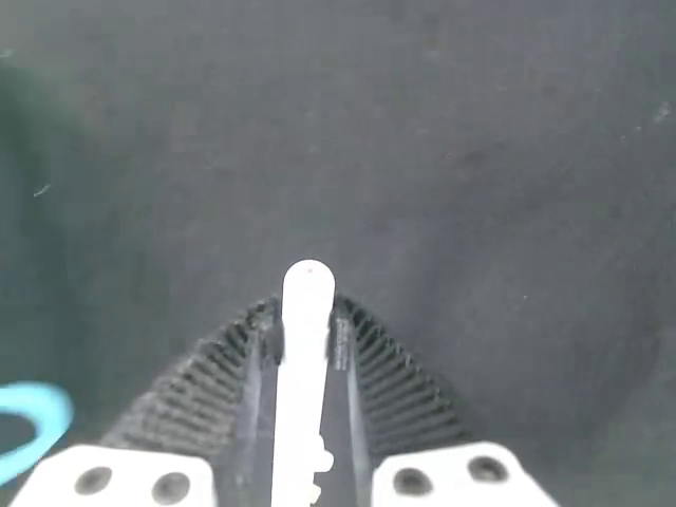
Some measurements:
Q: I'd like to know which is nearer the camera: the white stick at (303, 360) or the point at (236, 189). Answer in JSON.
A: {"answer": "white stick at (303, 360)"}
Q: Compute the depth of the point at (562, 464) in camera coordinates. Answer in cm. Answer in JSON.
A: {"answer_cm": 24.5}
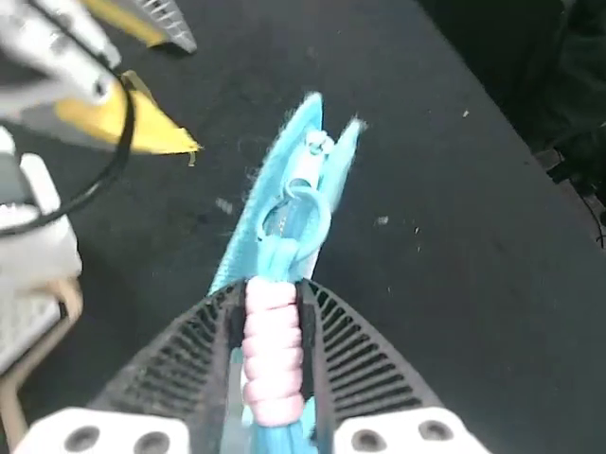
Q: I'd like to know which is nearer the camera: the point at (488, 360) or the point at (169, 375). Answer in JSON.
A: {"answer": "point at (169, 375)"}
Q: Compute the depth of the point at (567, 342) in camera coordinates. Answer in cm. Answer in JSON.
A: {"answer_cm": 38.5}
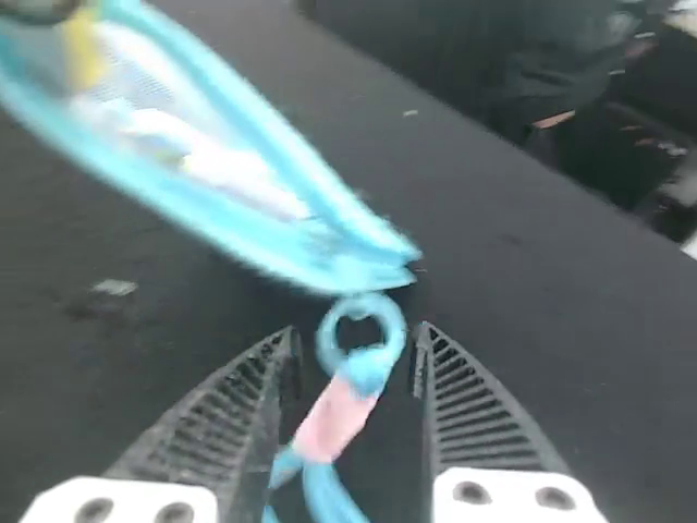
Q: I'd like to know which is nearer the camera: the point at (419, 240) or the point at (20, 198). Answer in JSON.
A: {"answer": "point at (20, 198)"}
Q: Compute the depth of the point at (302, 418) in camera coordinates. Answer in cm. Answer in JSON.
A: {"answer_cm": 23.2}
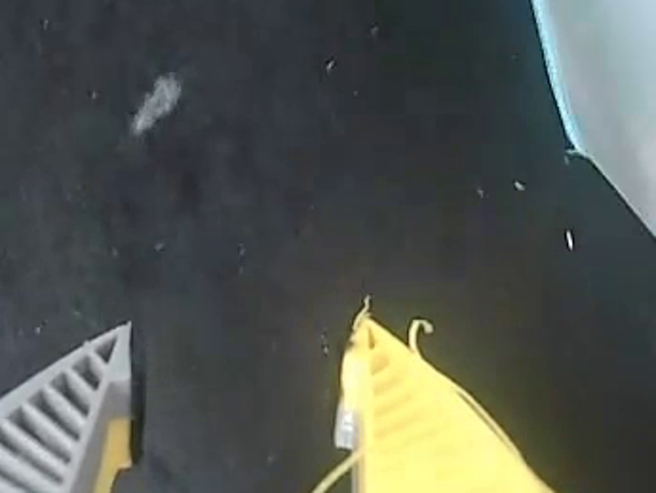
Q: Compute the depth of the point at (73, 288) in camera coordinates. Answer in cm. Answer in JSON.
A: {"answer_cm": 22.7}
